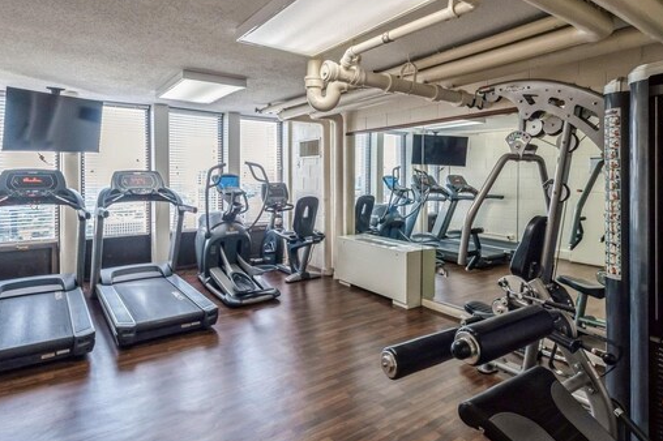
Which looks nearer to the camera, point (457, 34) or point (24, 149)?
point (457, 34)

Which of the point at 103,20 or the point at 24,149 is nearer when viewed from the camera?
the point at 103,20

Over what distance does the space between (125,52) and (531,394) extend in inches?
148

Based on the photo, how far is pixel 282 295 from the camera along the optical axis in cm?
502

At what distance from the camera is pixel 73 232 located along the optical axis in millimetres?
5445

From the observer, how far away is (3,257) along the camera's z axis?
524 centimetres

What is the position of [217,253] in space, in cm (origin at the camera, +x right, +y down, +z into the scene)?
(-140, 41, 523)

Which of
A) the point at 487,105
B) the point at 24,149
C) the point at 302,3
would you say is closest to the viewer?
the point at 302,3

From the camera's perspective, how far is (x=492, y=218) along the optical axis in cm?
589

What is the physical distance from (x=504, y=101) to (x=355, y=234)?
281 cm

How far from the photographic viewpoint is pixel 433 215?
6.37 metres

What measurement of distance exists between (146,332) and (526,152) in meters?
3.23

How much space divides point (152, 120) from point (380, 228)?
3.59m

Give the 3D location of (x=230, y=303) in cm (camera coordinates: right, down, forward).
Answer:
(-109, 90, 459)

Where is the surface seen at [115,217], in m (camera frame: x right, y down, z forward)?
(-3.04, -0.05, 6.04)

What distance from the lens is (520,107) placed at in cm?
243

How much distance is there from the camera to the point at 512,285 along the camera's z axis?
80.1 inches

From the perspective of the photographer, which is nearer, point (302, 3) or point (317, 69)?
point (302, 3)

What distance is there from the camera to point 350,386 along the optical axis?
2.83m

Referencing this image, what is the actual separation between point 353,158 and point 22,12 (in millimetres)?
3753

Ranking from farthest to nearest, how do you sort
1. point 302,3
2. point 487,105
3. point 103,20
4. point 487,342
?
point 487,105 > point 103,20 > point 302,3 > point 487,342

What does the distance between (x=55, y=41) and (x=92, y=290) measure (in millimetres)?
2677

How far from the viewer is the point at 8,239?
5.30 m
